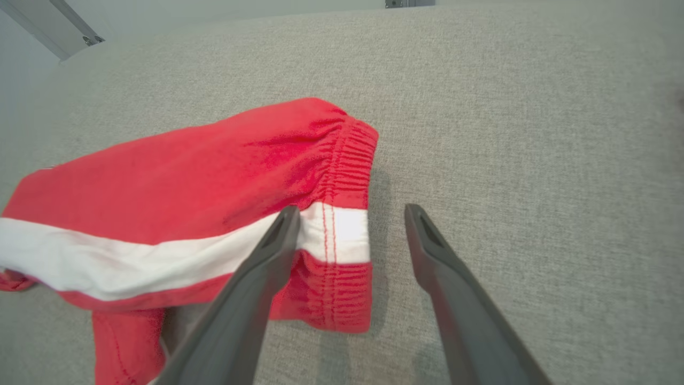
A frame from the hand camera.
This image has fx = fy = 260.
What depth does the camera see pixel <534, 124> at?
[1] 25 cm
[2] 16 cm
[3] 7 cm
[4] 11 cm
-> 2
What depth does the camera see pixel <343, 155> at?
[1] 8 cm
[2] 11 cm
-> 2
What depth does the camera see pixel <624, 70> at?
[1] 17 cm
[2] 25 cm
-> 1
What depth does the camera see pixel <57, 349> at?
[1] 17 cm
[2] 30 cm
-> 1
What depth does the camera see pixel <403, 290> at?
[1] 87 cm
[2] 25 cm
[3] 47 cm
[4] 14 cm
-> 4
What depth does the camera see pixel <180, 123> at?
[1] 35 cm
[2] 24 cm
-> 2
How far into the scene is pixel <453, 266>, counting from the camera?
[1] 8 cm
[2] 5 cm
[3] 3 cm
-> 1
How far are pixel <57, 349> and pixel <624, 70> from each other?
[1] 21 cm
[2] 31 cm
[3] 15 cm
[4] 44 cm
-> 4
